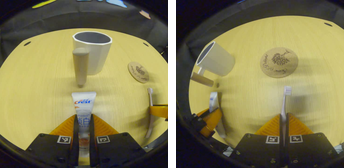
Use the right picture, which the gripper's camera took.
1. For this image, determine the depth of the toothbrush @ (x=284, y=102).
~14 centimetres
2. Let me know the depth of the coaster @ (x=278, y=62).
~17 centimetres
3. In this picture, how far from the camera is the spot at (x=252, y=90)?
~18 centimetres
